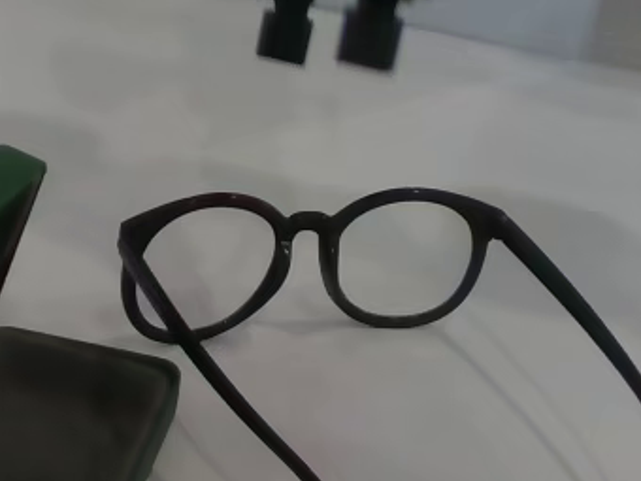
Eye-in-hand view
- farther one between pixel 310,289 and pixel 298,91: Pixel 298,91.
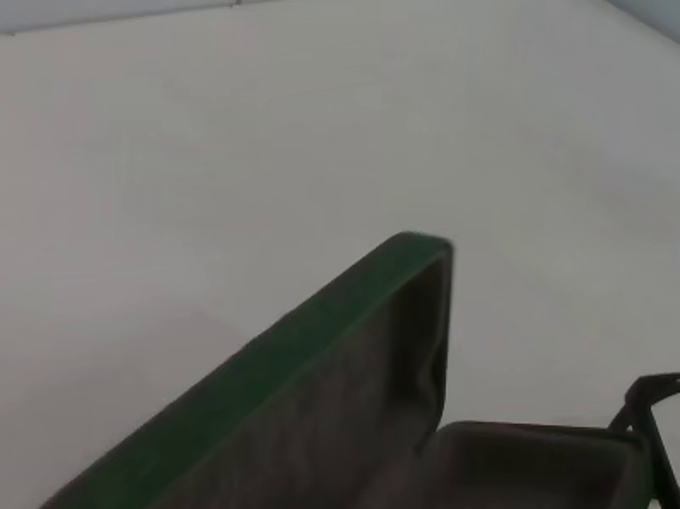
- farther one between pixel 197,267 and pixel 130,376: Pixel 197,267.
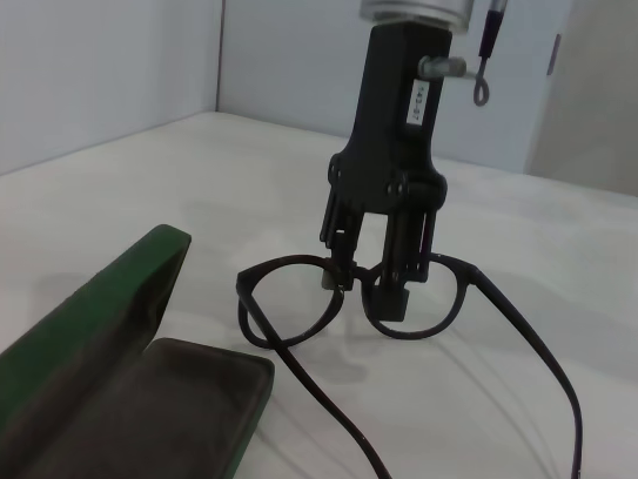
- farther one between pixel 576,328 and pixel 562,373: Pixel 576,328.
